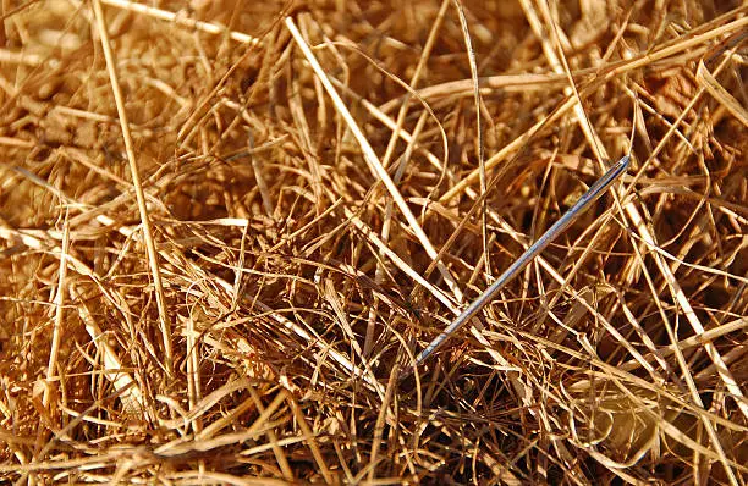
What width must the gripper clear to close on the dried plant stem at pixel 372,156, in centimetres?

0.2

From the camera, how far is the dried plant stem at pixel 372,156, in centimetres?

19.2

